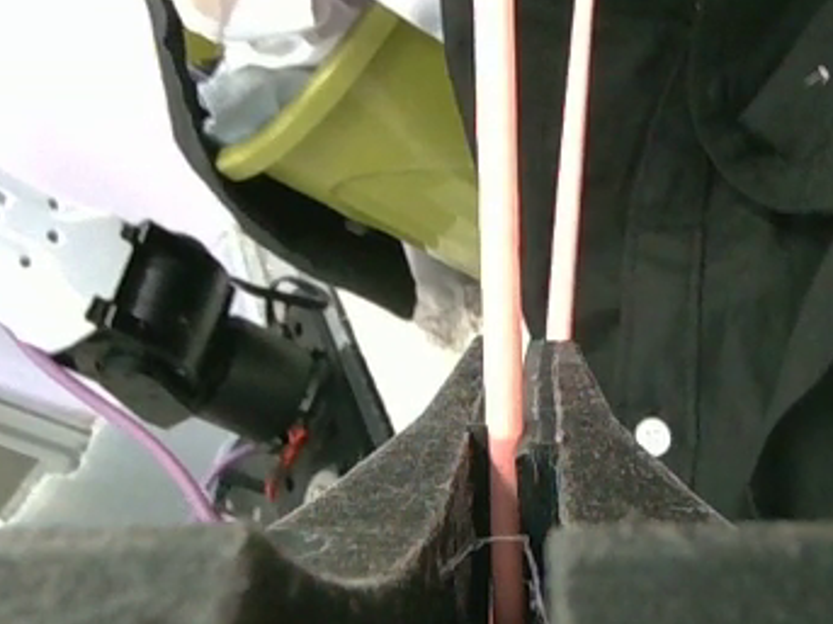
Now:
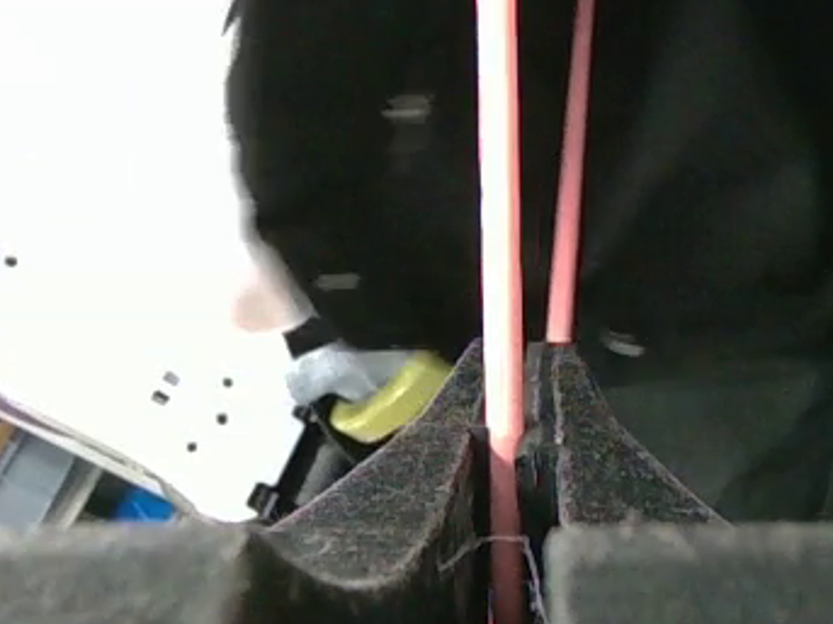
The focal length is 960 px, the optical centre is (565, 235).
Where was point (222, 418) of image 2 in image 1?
[42, 241]
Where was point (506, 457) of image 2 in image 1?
moved
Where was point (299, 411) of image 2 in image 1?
[123, 230]
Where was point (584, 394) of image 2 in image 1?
on the gripper
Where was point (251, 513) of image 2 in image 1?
[82, 331]
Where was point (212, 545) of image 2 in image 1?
on the gripper
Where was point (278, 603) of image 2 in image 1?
on the gripper
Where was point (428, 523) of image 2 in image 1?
on the gripper
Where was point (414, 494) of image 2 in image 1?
on the gripper
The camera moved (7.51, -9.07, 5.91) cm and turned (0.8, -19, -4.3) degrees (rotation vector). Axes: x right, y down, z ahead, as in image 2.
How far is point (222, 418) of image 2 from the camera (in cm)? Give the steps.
Match in image 1: (42, 241)
Lens distortion: small
Corrected for the turn = (42, 241) rotated by (-0.8, 19, 4.3) degrees = (403, 229)
Parallax in y = 229 − 418 = -189 px
Pixels from centre = 229 − 235 = -6 px
Depth = (focal length × move down − pixels from centre × move ahead) / parallax = (960 × (-9.07) − (-6) × 5.91) / (-189) = (-8707.2 − (-35.46)) / (-189) = -8671.74 / (-189) = 45.9 cm
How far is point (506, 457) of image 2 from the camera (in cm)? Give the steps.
Match in image 1: it moved, so can't triangulate
Estimated depth ≈ 10.1 cm
